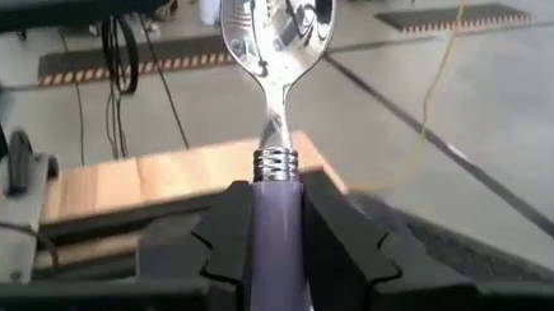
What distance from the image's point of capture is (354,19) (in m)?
3.032

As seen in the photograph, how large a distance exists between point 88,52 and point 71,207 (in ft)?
7.147

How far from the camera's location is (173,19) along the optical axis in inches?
109.79

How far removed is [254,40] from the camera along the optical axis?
0.105m

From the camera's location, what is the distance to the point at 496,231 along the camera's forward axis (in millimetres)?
1481

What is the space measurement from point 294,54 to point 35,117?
6.343 ft

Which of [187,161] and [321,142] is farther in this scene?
[321,142]

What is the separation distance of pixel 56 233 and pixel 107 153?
1.282m

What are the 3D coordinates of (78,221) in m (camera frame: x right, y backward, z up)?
(-0.185, -0.375, -0.061)

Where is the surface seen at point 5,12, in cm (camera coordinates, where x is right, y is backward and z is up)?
(-34.5, -48.7, 18.2)

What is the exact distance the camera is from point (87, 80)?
200.7cm

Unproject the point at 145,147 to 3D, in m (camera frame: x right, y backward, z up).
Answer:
(-0.523, -1.616, 0.033)

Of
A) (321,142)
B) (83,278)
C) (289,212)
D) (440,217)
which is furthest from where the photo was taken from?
(321,142)

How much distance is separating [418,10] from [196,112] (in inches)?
88.35

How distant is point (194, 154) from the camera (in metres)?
0.469

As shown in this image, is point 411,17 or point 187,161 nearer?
point 187,161

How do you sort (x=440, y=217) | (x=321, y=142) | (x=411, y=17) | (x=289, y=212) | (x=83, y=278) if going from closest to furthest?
1. (x=289, y=212)
2. (x=83, y=278)
3. (x=440, y=217)
4. (x=321, y=142)
5. (x=411, y=17)

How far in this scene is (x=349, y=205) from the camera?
9.3 cm

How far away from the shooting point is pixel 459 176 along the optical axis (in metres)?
1.701

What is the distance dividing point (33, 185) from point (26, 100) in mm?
1724

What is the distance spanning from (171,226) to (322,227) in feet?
0.789

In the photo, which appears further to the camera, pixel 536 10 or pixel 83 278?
pixel 536 10

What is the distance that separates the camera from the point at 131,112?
1.809 meters
